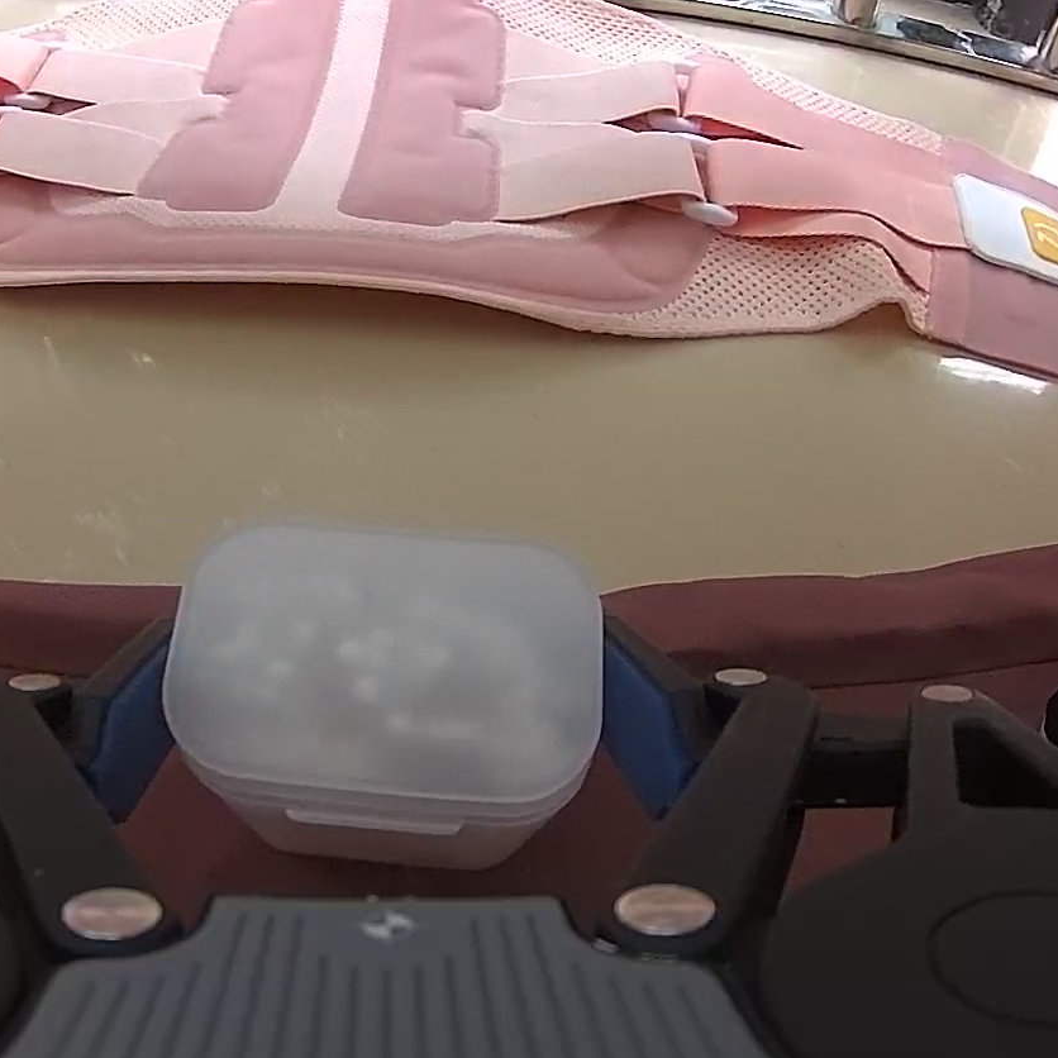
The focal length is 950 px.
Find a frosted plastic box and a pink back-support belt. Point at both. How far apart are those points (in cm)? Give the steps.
Frosted plastic box: at (381, 699), depth: about 12.3 cm
Pink back-support belt: at (387, 122), depth: about 35.4 cm
Difference across the image: about 14.8 cm
Depth difference = 35.4 - 12.3 = 23.1 cm
Straight-line distance = sqrt(difference across the image^2 + depth difference^2) = sqrt(14.8^2 + 23.1^2) = 27.4 cm
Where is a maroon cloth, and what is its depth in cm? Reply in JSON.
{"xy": [1014, 624], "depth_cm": 20.3}
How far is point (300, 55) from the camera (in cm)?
38.2
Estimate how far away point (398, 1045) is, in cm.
4.6
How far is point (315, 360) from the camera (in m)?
0.282
